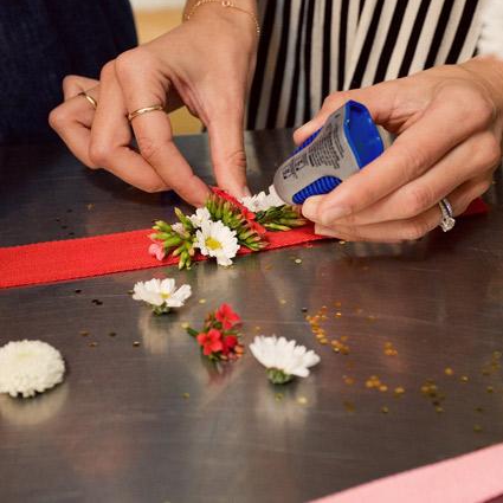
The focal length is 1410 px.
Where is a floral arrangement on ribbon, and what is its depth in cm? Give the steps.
Position in the image: (223, 227)
Edge pixels: (149, 246), (297, 210)
Apparent span = sqrt((297 - 149)^2 + (246 - 210)^2) = 152 px
Real span ≈ 10.1 cm
Depth = focal length * real span / apparent span = 1410 * 10.1 / 152 = 93.7 cm
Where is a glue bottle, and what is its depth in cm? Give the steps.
Position in the image: (330, 154)
Edge pixels: (279, 195), (372, 121)
Apparent span = sqrt((372 - 279)^2 + (195 - 121)^2) = 119 px
Real span ≈ 7.4 cm
Depth = focal length * real span / apparent span = 1410 * 7.4 / 119 = 87.7 cm
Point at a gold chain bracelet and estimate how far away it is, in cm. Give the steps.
Position in the image: (223, 5)
Edge pixels: (192, 5), (257, 18)
Apparent span = sqrt((257 - 192)^2 + (18 - 5)^2) = 66 px
Real span ≈ 5.2 cm
Depth = focal length * real span / apparent span = 1410 * 5.2 / 66 = 111.1 cm
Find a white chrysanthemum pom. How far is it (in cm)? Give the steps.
Position in the image: (283, 358)
Edge pixels: (249, 347), (310, 367)
Apparent span = sqrt((310 - 249)^2 + (367 - 347)^2) = 64 px
Real span ≈ 3.8 cm
Depth = focal length * real span / apparent span = 1410 * 3.8 / 64 = 83.7 cm
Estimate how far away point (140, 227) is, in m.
0.988
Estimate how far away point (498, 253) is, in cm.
93.1
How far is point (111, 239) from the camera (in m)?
0.962
